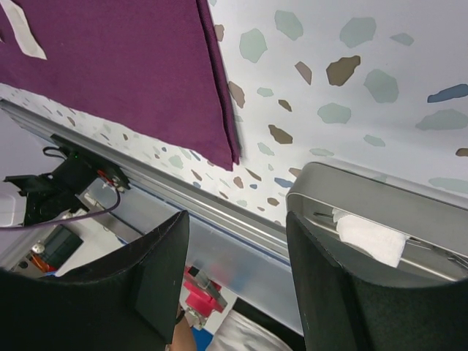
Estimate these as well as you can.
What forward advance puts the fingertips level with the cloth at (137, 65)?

129 millimeters

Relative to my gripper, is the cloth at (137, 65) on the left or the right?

Left

